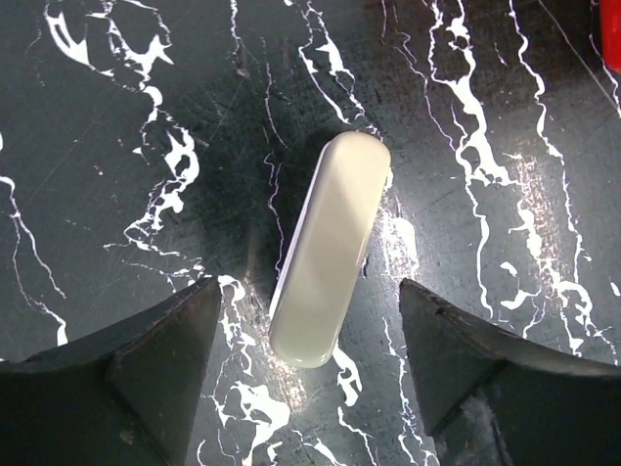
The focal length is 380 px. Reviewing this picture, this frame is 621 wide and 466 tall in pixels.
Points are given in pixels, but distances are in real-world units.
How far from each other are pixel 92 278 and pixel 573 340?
28.1 cm

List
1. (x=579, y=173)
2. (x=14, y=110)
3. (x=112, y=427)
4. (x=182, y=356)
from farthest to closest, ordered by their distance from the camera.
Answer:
(x=579, y=173), (x=14, y=110), (x=182, y=356), (x=112, y=427)

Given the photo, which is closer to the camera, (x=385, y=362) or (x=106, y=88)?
(x=106, y=88)

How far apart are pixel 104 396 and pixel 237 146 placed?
0.483ft

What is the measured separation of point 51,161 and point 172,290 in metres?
0.089

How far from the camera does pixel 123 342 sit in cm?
8.3

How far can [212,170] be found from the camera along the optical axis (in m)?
0.197

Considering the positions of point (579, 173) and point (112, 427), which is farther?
point (579, 173)

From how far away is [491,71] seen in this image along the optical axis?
19.7 cm

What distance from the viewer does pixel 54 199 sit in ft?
0.637

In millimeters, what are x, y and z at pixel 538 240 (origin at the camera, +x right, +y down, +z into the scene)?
(130, 4, 215)

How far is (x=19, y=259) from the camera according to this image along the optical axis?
19.8 centimetres

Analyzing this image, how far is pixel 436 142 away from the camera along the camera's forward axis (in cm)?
20.2

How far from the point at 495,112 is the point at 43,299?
0.856 feet

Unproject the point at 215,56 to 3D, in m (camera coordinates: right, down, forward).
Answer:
(-0.047, -0.087, 0.188)

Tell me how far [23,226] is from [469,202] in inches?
9.30

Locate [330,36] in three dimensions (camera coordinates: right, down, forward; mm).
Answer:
(10, -97, 189)

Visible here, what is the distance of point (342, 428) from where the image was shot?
22.8cm

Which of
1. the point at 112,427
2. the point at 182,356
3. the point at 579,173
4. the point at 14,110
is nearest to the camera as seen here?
the point at 112,427

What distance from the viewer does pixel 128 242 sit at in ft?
0.658

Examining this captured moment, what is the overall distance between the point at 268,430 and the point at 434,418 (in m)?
0.148

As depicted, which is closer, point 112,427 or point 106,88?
point 112,427

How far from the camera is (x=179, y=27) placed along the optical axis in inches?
7.26
